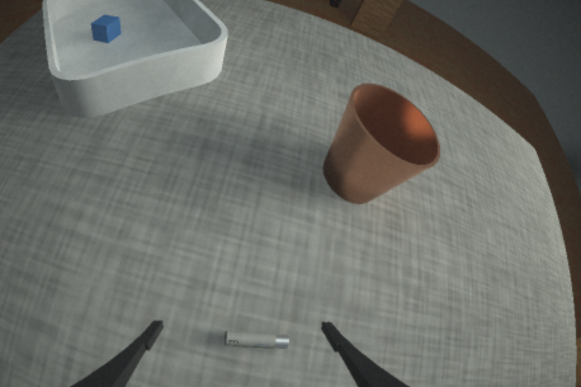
Q1. Along the approach axis only, how far from the fingertips to the cube at x=105, y=28, in centimeters? Use a full sentence.
A1. Along the tool axis, the cube at x=105, y=28 sits beyond the tool tip by 14.7 cm.

Q2. I need the distance from the fingertips to the battery at x=256, y=339. I need it in centimeters. Use a full sentence.
A2. Right now, the battery at x=256, y=339 is 4.4 cm from the gripper tips.

Q3. Figure out whether the cube at x=105, y=28 lies left or right of the hand. Use a full sentence.
A3. From the hand's current position, the cube at x=105, y=28 is to the left.

Q4. Compared with the jaws, is the tray at x=143, y=33 on the left or the right? Use a full sentence.
A4. To reach the tray at x=143, y=33, the hand has to go left.

Q5. What translation, sideways and vertical only, points the jaws at the cup at x=365, y=159, in centimeters? Use a full sentence.
A5. The planar move that aligns the end effector with the cup at x=365, y=159 is 9.0 cm right and 9.9 cm up.

